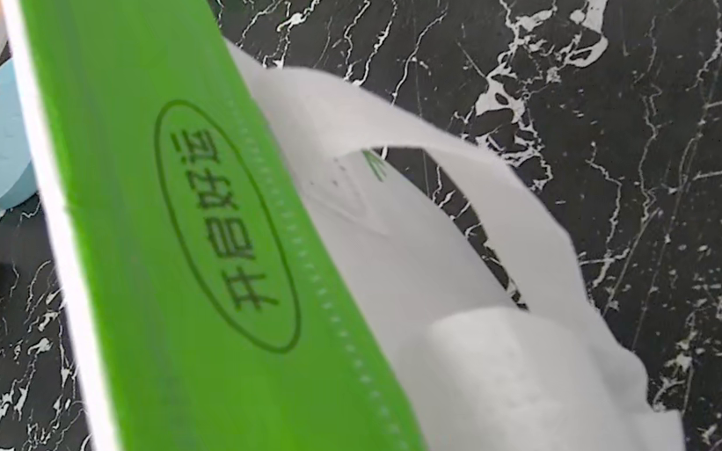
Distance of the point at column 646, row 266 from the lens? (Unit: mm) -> 294 millimeters
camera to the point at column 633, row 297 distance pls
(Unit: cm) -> 29.1 centimeters
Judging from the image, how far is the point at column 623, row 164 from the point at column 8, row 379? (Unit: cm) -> 41.9 centimeters
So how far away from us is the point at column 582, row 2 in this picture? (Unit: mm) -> 356 millimeters
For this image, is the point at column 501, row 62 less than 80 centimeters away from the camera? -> Yes
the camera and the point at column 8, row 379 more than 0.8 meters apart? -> No
